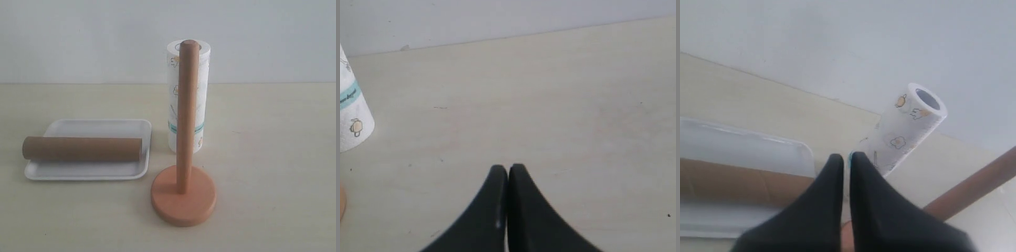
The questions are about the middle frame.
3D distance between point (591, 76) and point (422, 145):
281 mm.
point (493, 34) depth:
654 mm.
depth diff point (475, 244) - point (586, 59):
-474 mm.
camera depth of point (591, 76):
496 mm.
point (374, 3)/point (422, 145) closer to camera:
Point (422, 145).
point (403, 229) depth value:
317 mm.
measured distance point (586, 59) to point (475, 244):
516 mm.
